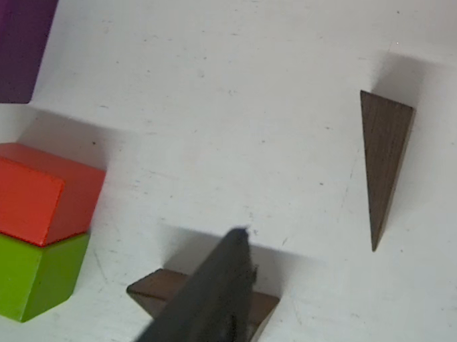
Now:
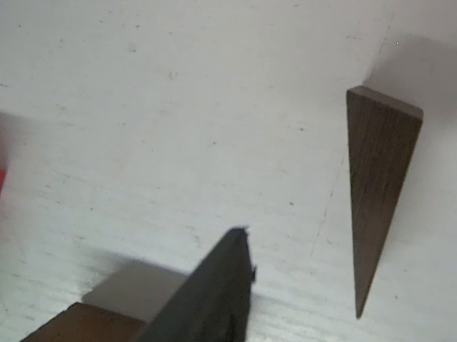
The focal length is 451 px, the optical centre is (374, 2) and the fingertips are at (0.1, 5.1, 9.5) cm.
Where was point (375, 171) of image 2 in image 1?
[380, 155]
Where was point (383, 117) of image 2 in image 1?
[385, 109]
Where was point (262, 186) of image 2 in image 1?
[300, 172]
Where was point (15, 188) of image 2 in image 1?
[113, 184]
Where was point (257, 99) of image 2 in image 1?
[294, 108]
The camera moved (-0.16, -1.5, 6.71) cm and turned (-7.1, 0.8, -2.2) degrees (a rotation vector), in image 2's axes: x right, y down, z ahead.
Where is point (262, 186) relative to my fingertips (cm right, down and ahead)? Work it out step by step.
Match in image 1: (300, 172)
Lens distortion: small
Corrected for the turn = (300, 172) rotated by (7.1, -0.8, 2.2) degrees = (291, 108)
Shift in y = 108 - 186 = -78 px
Pixels from centre = 108 - 2 = 106 px
Depth = (focal length · move down - pixels from centre · move ahead) / shift = (451 · (-1.5) - 106 · 6.71) / (-78) = (-676.5 - 711.26) / (-78) = -1387.76 / (-78) = 17.8 cm
Right of the camera ≈ -4.4 cm
Down from the camera ≈ 6.8 cm
Offset = (right, down, depth) - fingertips = (-4.4, 6.8, 17.8) - (0.1, 5.1, 9.5) = (-4.5, 1.7, 8.3) cm
Would the fingertips close on that exact spot? no
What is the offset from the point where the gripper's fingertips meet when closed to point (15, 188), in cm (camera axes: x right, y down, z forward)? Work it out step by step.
Match in image 1: (113, 184)
Lens distortion: small
Corrected for the turn = (113, 184) rotated by (7.1, -0.8, 2.2) degrees = (109, 113)
Shift in x = 109 - 15 = 94 px
Pixels from centre = 109 - 374 = -265 px
Depth = (focal length · move right - pixels from centre · move ahead) / shift = (451 · (-0.16) - (-265) · 6.71) / 94 = (-72.16 - (-1778.15)) / 94 = 1705.99 / 94 = 18.1 cm
Right of the camera ≈ -14.5 cm
Down from the camera ≈ 7.1 cm
Offset = (right, down, depth) - fingertips = (-14.5, 7.1, 18.1) - (0.1, 5.1, 9.5) = (-14.6, 2.0, 8.6) cm
Would the fingertips close on that exact spot? no
